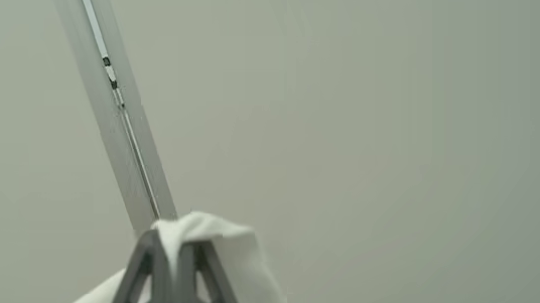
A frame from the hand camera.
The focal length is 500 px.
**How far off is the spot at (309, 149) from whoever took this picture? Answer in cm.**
Roughly 65.6 cm.

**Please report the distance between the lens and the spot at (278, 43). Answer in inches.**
Roughly 25.0 in.

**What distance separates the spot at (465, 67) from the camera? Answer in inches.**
Roughly 24.6 in.

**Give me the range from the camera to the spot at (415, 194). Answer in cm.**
Roughly 65.6 cm.

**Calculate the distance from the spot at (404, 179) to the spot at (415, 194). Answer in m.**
Roughly 0.023 m.

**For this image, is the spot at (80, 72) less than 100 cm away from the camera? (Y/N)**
Y.

